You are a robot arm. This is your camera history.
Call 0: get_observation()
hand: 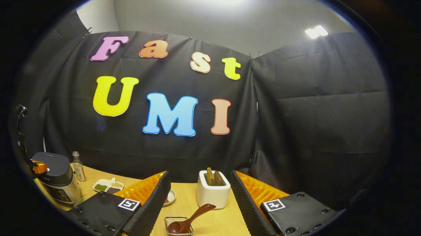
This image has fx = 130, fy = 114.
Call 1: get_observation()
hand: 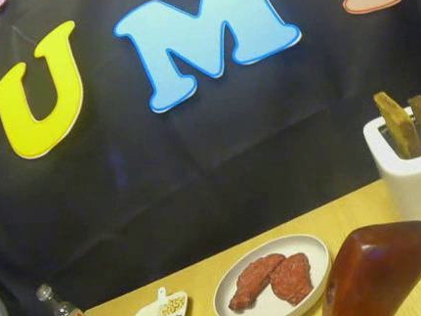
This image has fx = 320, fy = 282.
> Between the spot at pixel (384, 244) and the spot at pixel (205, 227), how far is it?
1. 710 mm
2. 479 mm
1.
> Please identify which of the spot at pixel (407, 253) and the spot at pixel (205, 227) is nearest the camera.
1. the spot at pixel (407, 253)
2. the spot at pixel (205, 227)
1.
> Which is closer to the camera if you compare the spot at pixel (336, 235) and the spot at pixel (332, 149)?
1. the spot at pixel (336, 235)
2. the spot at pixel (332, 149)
1.
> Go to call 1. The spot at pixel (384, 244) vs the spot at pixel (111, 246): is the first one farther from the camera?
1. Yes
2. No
2.
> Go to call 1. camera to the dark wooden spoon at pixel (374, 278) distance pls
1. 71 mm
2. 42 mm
1.
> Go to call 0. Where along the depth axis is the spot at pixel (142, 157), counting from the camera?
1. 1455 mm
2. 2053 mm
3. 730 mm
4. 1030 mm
3.
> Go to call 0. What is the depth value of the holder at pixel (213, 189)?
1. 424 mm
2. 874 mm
1.
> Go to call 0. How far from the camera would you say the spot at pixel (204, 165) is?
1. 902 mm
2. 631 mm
1.
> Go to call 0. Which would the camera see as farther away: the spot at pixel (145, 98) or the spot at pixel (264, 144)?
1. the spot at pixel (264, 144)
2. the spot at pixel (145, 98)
1.
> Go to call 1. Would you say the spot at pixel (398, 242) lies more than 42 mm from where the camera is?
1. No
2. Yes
2.
